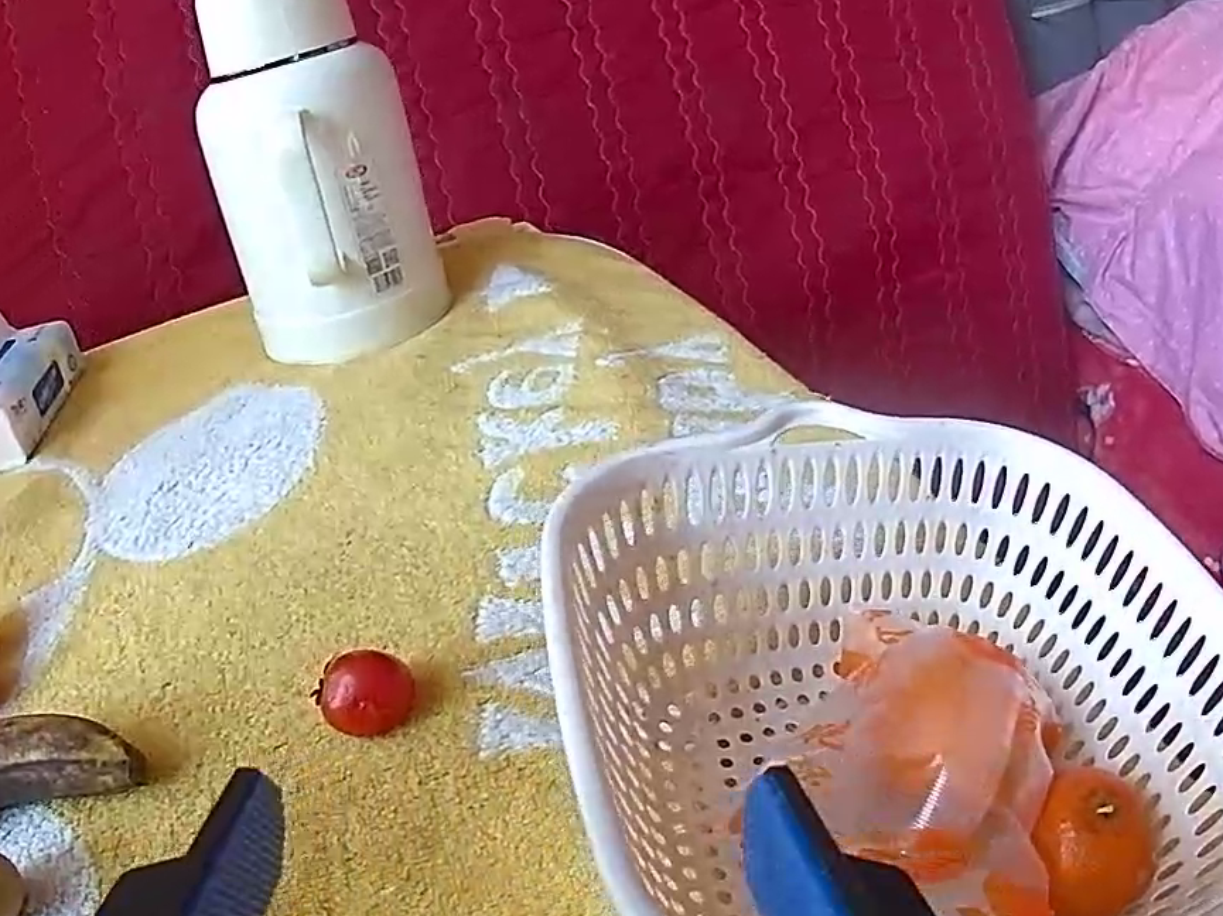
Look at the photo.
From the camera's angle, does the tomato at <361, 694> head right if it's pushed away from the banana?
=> Yes.
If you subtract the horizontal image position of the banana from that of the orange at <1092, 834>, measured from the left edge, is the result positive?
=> Yes.
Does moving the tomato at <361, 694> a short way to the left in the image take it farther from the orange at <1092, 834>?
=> Yes.
